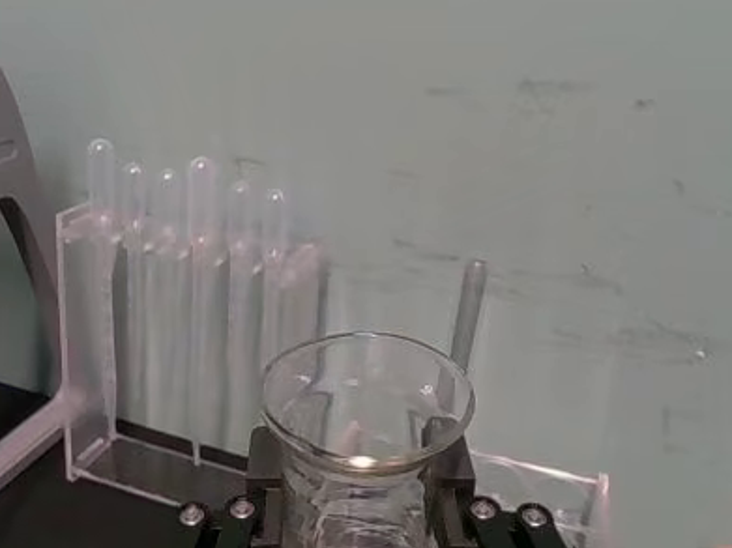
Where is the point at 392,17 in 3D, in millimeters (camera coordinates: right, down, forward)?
(14, -142, 400)

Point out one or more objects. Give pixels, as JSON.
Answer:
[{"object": "flask", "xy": [366, 427]}]

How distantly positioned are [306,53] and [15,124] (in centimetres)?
17.9

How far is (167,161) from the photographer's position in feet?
1.566

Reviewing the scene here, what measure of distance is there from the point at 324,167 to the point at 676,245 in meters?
0.201

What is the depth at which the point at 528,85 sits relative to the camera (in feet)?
1.286

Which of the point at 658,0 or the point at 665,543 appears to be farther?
the point at 665,543

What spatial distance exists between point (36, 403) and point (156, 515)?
17.1cm

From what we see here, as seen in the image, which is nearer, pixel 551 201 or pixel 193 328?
pixel 551 201

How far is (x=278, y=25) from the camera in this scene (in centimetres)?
42.1

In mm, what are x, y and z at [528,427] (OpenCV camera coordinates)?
(99, 93, 463)

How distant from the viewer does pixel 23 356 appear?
58.2 centimetres

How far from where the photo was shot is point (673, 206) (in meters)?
0.393

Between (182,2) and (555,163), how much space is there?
0.241m

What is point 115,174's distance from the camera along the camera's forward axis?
431 mm

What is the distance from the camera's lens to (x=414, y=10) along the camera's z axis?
39.5cm

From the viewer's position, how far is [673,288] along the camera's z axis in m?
0.408
